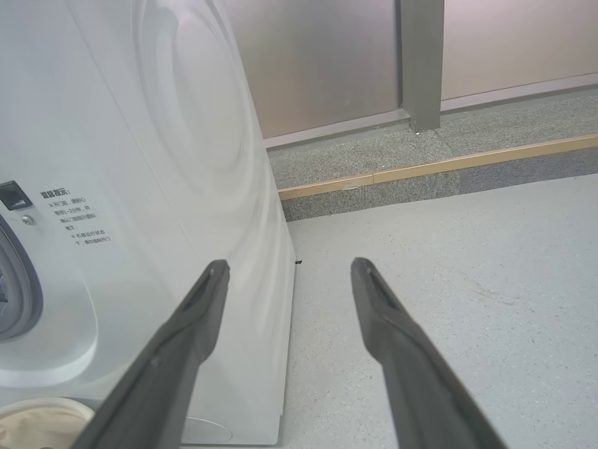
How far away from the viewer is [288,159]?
3.617 feet

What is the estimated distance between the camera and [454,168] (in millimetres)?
879

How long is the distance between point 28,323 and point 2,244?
131 mm

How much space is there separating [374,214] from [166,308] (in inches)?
29.86

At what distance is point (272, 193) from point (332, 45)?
65.7 cm

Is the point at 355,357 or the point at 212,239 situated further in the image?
the point at 355,357

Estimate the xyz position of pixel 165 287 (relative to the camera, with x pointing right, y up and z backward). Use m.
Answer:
(-0.114, -0.053, -0.258)

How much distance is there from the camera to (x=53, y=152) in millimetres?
190

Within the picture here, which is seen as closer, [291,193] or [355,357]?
[355,357]

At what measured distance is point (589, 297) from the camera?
58.0cm

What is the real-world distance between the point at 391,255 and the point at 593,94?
93.3 cm

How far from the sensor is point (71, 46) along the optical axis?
0.18 metres

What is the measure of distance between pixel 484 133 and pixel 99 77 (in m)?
1.04

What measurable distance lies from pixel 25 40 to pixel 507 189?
1.06m

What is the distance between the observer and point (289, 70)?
105.8 centimetres

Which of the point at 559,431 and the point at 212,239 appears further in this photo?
the point at 559,431

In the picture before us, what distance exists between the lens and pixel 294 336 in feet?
2.12

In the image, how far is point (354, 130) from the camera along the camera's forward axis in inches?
44.08

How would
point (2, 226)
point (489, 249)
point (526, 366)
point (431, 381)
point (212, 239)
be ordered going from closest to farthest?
point (431, 381), point (2, 226), point (212, 239), point (526, 366), point (489, 249)

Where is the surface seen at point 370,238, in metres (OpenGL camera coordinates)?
(0.196, -0.039, -0.855)

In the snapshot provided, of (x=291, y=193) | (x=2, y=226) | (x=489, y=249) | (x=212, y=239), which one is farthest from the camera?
(x=291, y=193)

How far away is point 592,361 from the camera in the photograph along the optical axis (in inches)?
19.24

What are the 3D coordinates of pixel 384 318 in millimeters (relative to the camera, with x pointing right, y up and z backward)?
(23, -26, -84)
